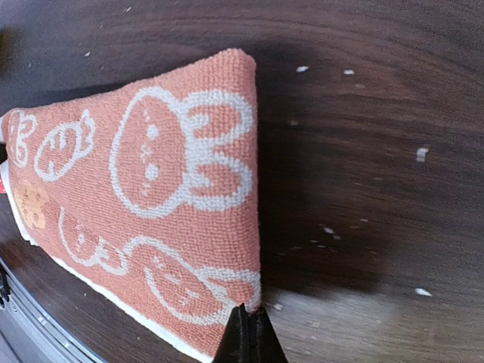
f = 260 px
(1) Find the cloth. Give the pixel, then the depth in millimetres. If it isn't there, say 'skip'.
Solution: (151, 212), 114 mm
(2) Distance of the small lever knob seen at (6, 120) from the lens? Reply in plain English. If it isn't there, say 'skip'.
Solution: skip
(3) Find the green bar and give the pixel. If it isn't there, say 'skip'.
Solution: skip
